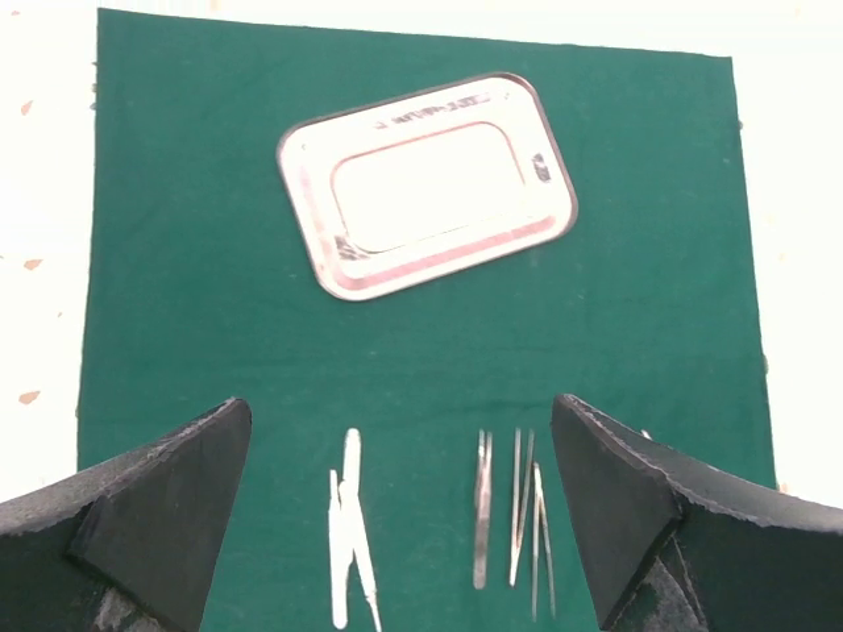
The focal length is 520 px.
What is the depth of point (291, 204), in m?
0.444
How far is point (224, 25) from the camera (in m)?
0.457
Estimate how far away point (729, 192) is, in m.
0.512
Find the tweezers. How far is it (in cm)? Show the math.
Location: (484, 448)
Opposite edges: (480, 589), (484, 432)
Apparent size = sqrt((484 - 480)**2 + (589 - 432)**2) = 157 px
True size ~ 13.0 cm
Depth = focal length * true size / apparent size = 520 * 13.0 / 157 = 43.1 cm
